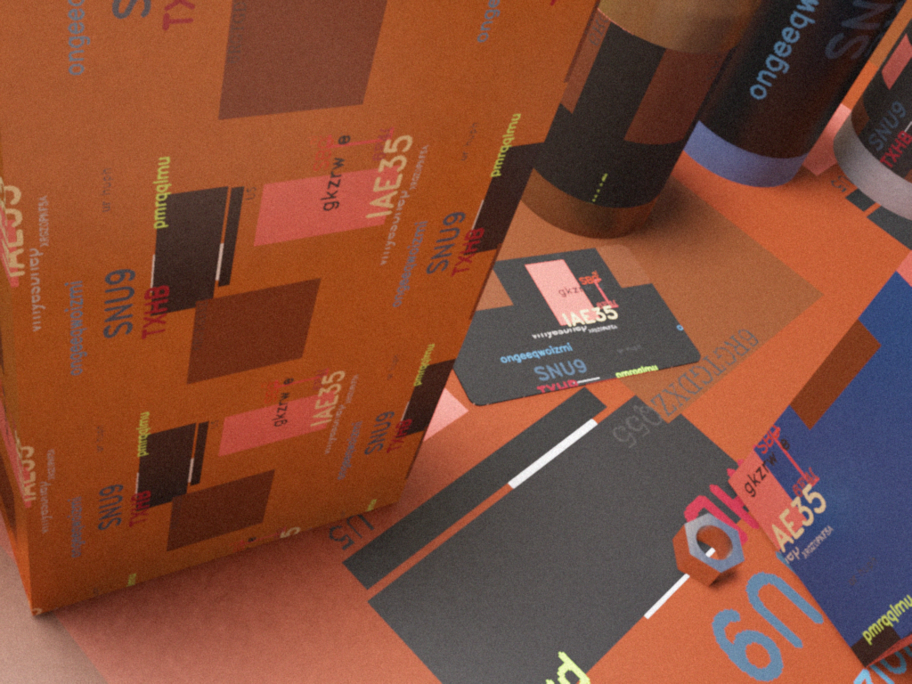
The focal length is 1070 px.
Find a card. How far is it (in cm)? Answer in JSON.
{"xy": [567, 326], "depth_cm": 34.2}
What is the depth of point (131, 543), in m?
0.234
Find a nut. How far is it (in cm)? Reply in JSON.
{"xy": [715, 539], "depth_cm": 29.8}
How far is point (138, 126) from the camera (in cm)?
14.9
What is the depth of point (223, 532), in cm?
25.0
